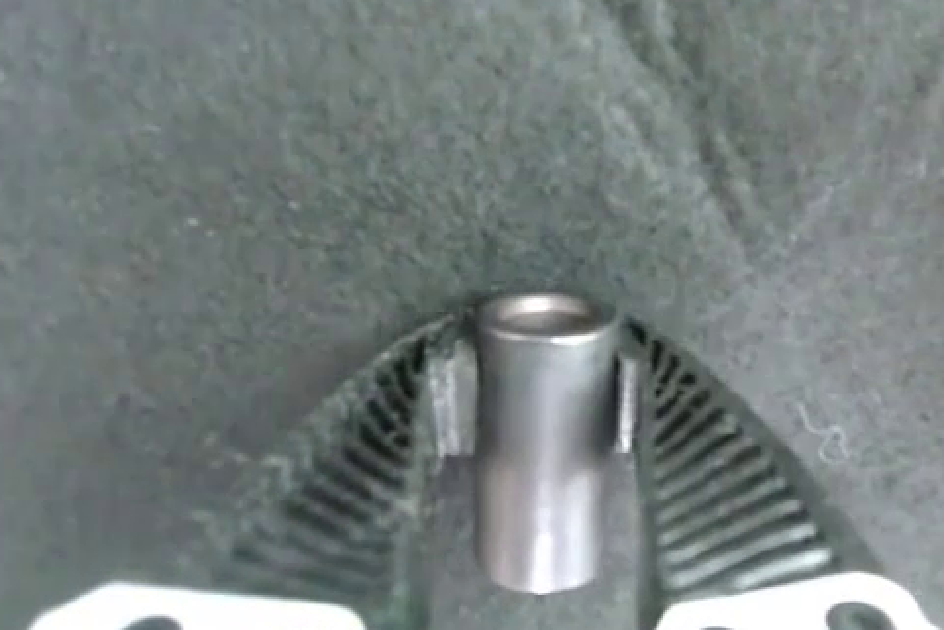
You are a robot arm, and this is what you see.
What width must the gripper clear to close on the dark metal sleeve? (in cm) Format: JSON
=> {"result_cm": 2.0}
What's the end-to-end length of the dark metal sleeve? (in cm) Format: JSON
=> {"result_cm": 4.1}
